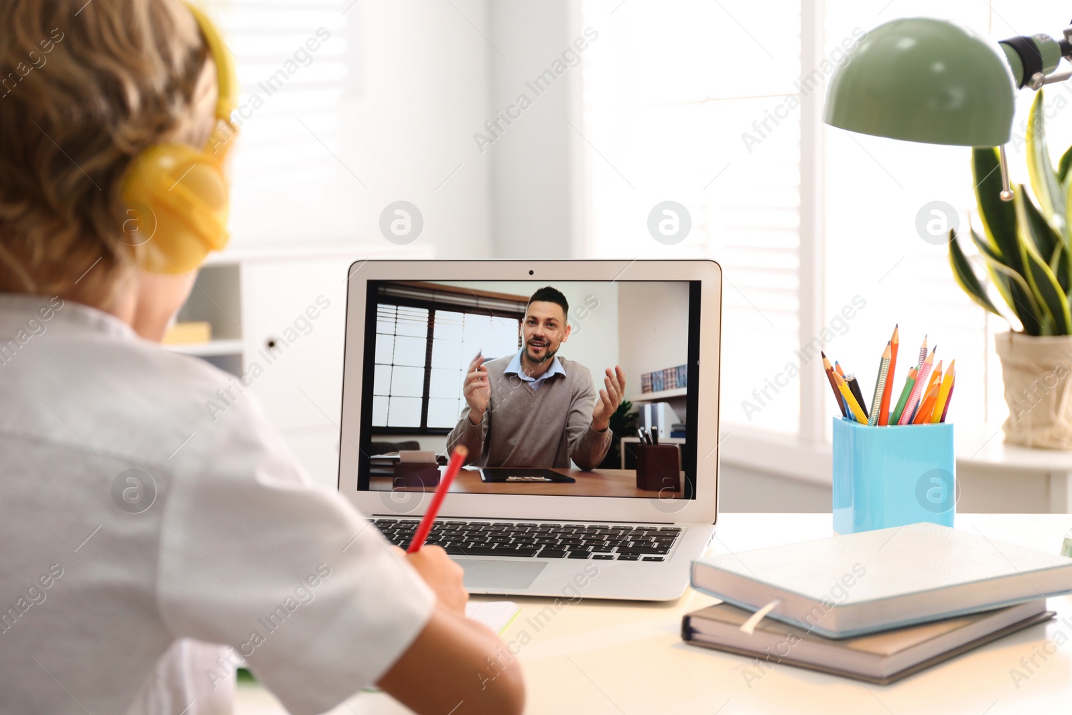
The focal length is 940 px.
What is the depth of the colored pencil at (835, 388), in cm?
107.0
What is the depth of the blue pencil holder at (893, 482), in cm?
102.7
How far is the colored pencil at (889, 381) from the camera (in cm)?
103.8
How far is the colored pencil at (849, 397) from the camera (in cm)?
105.9
